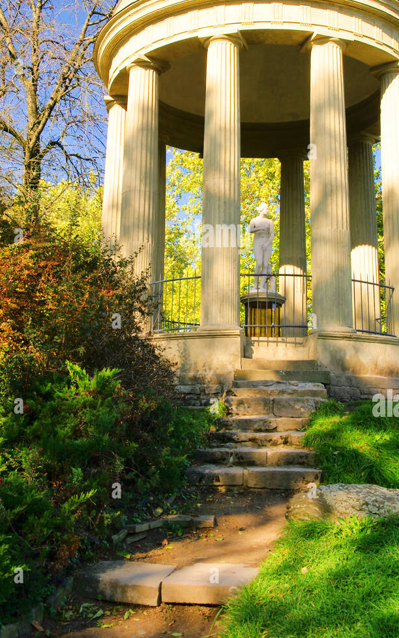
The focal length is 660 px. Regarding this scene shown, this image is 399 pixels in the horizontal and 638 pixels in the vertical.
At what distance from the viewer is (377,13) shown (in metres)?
14.6

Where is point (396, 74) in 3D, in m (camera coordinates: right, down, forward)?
(4.79, -5.96, 15.48)

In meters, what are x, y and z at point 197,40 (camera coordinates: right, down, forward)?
(-0.06, -6.38, 14.60)

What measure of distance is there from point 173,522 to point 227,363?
5748 mm

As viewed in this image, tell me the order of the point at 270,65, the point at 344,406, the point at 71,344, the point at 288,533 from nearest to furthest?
the point at 288,533
the point at 71,344
the point at 344,406
the point at 270,65

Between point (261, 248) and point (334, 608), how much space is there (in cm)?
1312

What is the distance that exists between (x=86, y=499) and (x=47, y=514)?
24.2 inches

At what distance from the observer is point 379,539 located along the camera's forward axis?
5835 millimetres

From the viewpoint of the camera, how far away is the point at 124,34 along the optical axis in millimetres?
15748

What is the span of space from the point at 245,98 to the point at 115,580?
16.0m

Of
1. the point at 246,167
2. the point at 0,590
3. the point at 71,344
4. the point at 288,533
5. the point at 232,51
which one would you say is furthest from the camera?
the point at 246,167

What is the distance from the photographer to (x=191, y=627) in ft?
17.7

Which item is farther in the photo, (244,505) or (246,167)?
(246,167)

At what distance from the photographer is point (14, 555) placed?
534 centimetres

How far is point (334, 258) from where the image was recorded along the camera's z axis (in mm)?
13706

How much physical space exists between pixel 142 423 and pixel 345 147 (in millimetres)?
8755

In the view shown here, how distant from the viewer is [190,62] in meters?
17.3

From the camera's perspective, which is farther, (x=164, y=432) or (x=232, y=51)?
(x=232, y=51)

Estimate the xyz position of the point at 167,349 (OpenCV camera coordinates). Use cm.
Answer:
(-67, 63, 1388)

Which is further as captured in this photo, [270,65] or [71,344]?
[270,65]

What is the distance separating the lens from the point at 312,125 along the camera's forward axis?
566 inches

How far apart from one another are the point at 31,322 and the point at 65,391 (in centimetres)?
100

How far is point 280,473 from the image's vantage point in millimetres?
8677
